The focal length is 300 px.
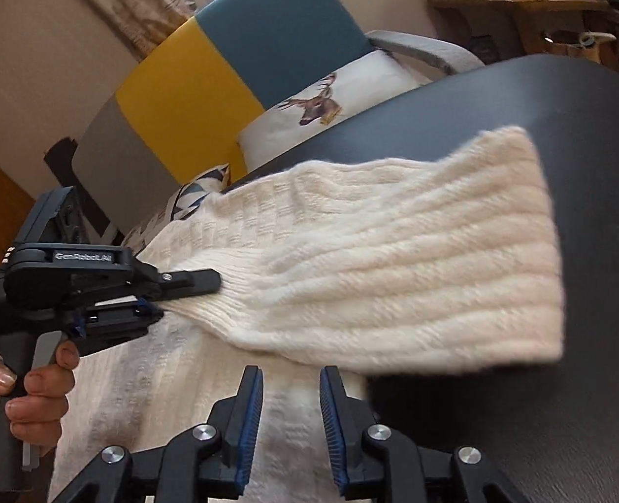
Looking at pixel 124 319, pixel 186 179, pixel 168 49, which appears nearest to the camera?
pixel 124 319

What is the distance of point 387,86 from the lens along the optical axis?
1.996ft

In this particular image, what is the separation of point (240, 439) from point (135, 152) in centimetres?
110.0

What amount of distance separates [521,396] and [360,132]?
0.330m

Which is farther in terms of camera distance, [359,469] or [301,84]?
[301,84]

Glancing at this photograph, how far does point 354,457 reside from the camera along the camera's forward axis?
6.8cm

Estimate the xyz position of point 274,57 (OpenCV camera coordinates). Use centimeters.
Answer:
(-9.5, -57.9, 76.2)

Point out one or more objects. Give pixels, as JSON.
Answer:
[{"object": "dark table", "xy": [572, 294]}]

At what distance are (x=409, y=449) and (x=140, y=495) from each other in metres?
0.077

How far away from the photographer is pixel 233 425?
78mm

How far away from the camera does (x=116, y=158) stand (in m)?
0.917

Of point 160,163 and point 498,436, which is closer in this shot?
point 498,436

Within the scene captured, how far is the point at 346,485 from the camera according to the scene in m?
0.060

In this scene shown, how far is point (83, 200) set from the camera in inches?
40.00

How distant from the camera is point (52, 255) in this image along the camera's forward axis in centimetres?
12.1

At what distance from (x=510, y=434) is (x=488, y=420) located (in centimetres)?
1.4

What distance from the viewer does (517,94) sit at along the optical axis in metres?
0.246

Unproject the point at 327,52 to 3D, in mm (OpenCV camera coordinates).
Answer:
(59, -588, 753)
